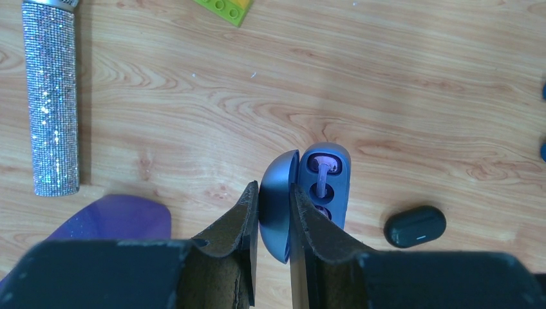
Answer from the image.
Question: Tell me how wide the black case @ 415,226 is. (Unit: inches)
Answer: ~1.5 in

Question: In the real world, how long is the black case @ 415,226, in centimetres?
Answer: ~6.5 cm

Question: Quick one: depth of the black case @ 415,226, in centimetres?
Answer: ~29.6 cm

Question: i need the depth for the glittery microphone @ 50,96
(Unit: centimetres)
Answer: ~26.8 cm

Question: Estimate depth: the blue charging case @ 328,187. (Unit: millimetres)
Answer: ~147 mm

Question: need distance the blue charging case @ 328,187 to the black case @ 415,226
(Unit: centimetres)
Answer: ~20.1 cm

